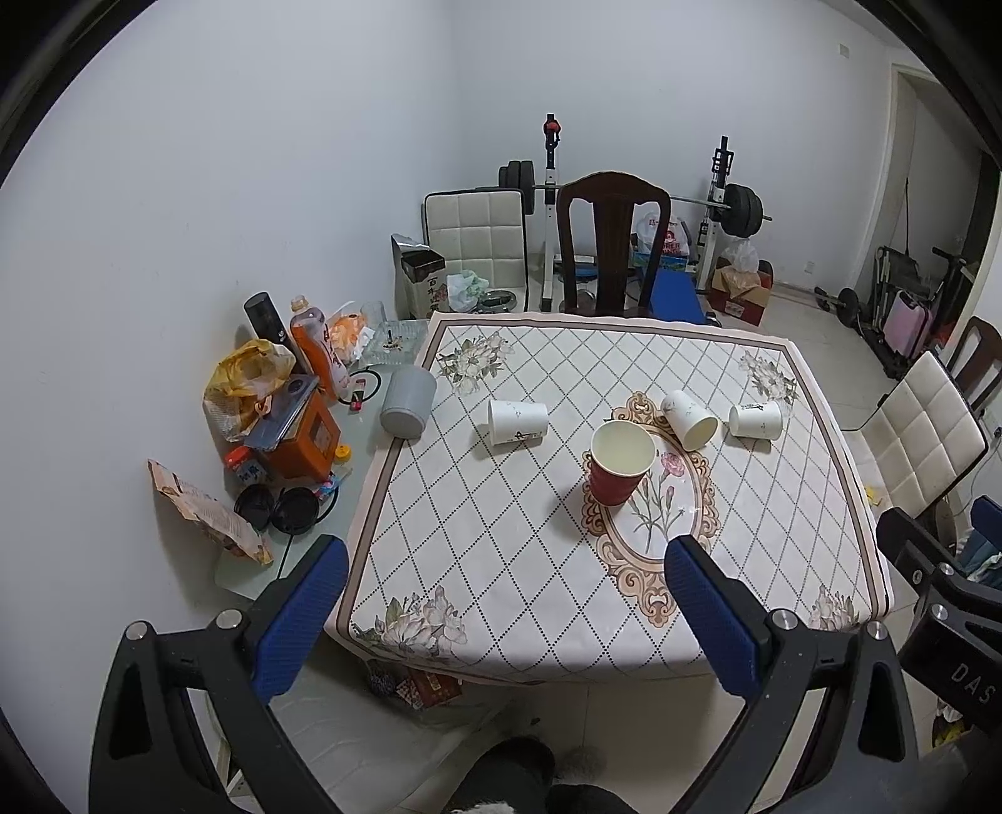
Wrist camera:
Q1. which way does the grey cylinder need to move to get to the red paper cup seen at (624, 450)? left or right?
A1. right

Q2. left or right: which way does the white cup seen at (690, 419) go to reach the grey cylinder?
A2. left

Q3. Is the grey cylinder narrow enough for fingers limited to a 3.4 centimeters opening? Return a boolean.
A3. false

